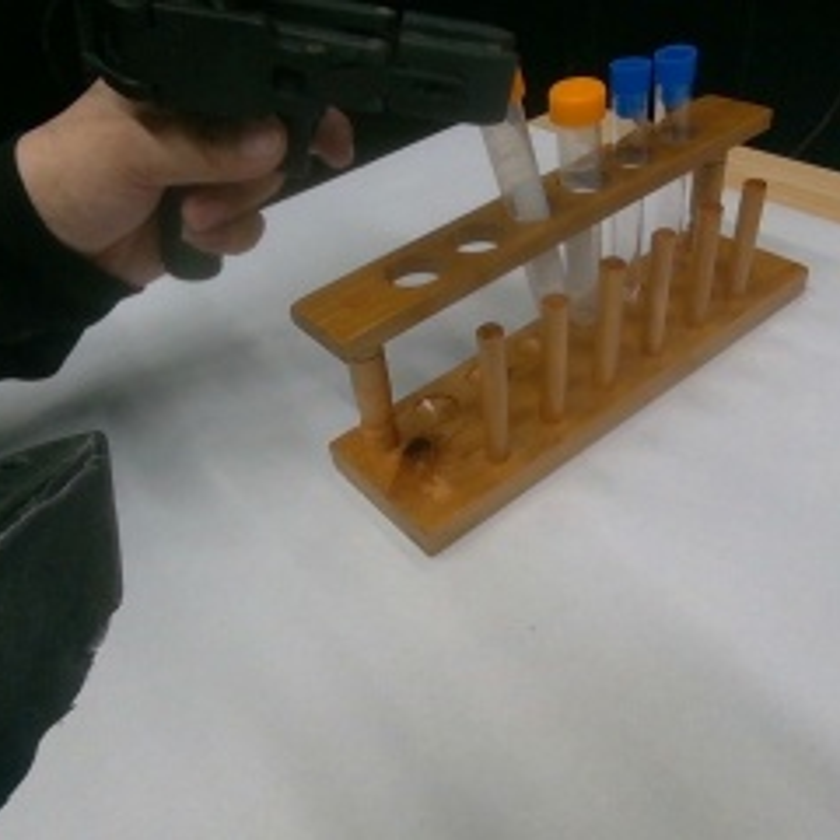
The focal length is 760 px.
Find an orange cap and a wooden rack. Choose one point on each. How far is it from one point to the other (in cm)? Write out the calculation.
Orange cap: pixel (575, 96), depth: about 28.0 cm
Wooden rack: pixel (453, 446), depth: about 30.7 cm
Gap across the image: about 13.7 cm
Depth gap = 30.7 - 28.0 = 2.7 cm
Distance = sqrt(gap across the image^2 + depth gap^2) = sqrt(13.7^2 + 2.7^2) = 14.0 cm
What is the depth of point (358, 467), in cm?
30.6
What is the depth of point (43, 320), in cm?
30.7
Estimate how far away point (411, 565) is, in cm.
28.4
